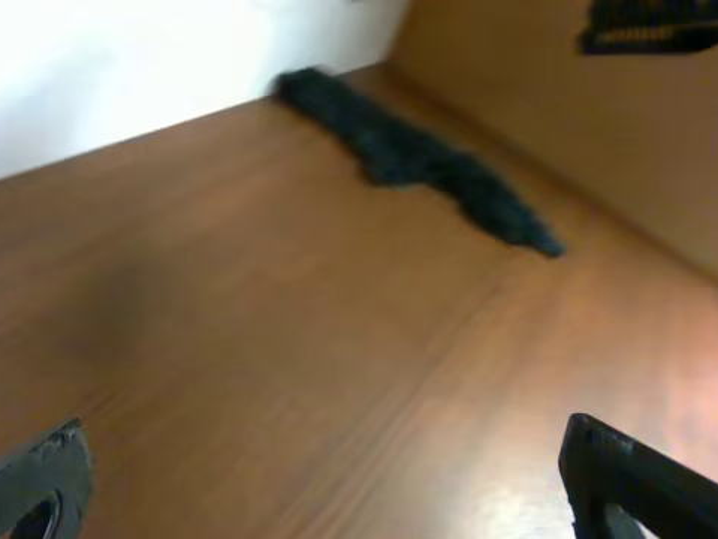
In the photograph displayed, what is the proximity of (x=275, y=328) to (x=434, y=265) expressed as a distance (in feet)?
0.73

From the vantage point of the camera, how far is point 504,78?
876 millimetres

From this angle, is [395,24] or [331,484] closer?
[331,484]

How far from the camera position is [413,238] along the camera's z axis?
591mm

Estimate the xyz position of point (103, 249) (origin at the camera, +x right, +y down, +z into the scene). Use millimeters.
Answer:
(-222, -18, 408)

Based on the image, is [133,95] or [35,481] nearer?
[35,481]

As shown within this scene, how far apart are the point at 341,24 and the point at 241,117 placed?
0.25m

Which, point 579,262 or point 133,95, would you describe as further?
point 579,262

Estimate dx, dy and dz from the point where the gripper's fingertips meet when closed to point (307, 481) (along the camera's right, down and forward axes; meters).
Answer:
(-0.030, 0.117, 0.248)

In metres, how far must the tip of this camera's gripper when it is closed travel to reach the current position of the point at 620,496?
0.05

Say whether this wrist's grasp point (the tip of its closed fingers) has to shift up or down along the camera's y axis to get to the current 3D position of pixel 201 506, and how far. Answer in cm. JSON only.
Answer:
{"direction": "down", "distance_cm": 11.9}

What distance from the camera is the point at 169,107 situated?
1.797 feet

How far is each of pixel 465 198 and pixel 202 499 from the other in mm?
517

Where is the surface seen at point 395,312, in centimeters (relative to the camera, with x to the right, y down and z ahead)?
(3.6, 4.3, 49.4)

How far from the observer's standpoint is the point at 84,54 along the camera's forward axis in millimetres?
417

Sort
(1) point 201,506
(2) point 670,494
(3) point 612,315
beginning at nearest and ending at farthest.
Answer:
1. (2) point 670,494
2. (1) point 201,506
3. (3) point 612,315

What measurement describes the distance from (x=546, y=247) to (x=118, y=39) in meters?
0.57

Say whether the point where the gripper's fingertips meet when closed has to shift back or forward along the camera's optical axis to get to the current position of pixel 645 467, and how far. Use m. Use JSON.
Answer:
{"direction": "back", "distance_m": 0.021}

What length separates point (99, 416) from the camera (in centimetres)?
31.7

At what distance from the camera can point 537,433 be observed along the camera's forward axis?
0.46 meters

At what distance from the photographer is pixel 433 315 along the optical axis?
51.2 centimetres

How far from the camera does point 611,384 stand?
546 mm

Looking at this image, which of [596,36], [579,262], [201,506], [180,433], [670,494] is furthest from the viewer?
[579,262]

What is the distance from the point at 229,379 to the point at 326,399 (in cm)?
8.0

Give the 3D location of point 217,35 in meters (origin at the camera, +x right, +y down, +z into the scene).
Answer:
(-0.161, -0.267, 0.542)

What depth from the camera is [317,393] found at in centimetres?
39.5

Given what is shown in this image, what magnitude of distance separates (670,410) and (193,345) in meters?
0.52
